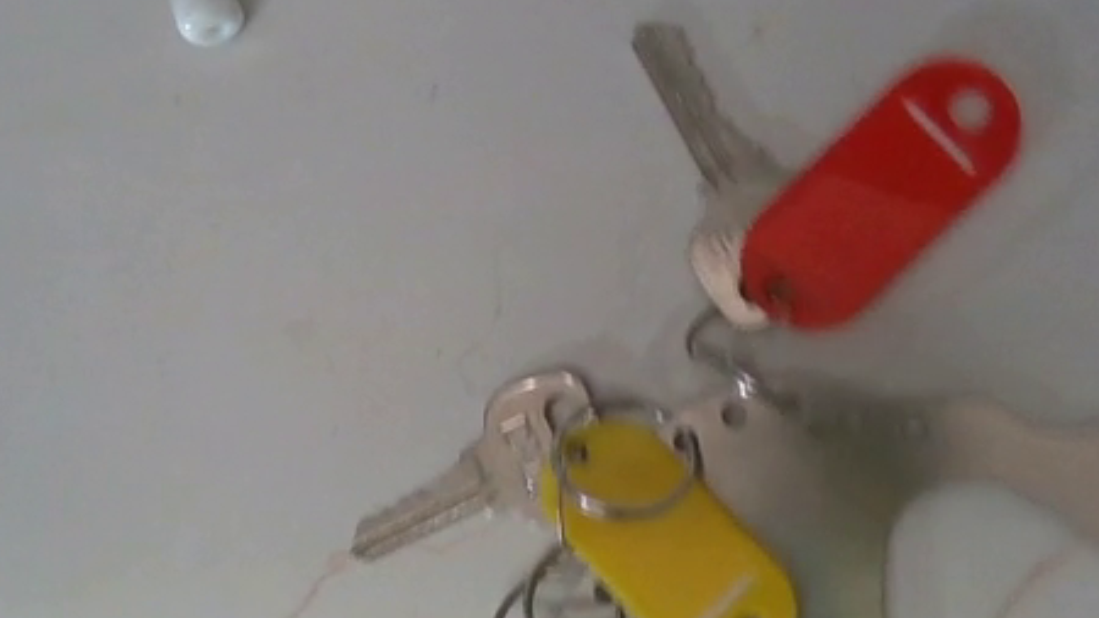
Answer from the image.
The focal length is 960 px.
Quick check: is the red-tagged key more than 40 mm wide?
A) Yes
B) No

B) No

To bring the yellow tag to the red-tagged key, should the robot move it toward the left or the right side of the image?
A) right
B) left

A) right

